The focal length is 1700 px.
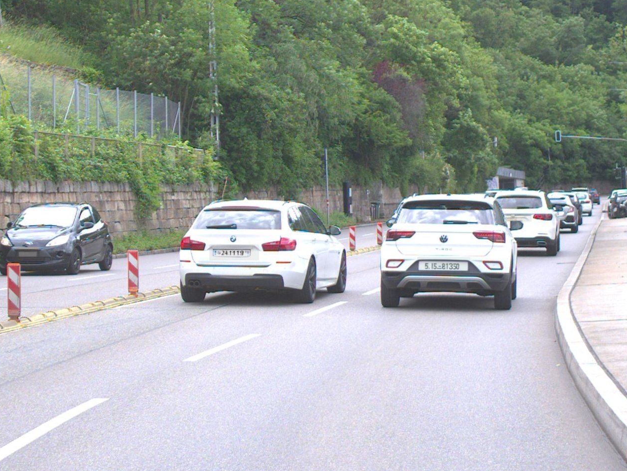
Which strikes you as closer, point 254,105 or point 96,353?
point 96,353

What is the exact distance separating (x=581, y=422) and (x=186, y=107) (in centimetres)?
5447

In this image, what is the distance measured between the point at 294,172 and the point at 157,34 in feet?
29.8

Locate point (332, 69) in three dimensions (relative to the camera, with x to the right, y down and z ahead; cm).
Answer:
(86, -729, 7551)

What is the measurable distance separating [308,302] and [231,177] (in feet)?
129

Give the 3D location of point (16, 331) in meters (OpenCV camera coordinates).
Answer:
(-3.30, 1.06, 18.84)

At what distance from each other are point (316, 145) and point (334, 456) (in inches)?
2381

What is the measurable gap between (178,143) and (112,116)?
2639 mm

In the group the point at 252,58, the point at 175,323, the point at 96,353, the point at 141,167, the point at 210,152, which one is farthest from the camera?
the point at 252,58

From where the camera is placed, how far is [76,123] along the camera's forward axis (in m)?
48.5

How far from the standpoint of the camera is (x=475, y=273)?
22071mm

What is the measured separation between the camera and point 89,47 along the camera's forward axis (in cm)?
6660

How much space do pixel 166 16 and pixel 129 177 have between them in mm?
23040

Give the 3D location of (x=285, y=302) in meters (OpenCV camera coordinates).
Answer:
(-0.41, 0.96, 24.34)

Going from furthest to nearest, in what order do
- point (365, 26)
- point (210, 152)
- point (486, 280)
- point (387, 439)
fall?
point (365, 26), point (210, 152), point (486, 280), point (387, 439)

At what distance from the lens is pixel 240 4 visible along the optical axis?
212ft

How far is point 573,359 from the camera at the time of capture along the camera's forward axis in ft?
52.8

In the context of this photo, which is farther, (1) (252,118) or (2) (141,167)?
(1) (252,118)

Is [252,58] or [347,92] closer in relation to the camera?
[252,58]

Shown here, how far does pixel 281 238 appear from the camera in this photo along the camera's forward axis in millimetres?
22744

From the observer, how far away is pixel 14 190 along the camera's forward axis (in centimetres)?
3856

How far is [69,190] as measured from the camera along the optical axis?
42.7 metres

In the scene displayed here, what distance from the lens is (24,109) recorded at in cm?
4371
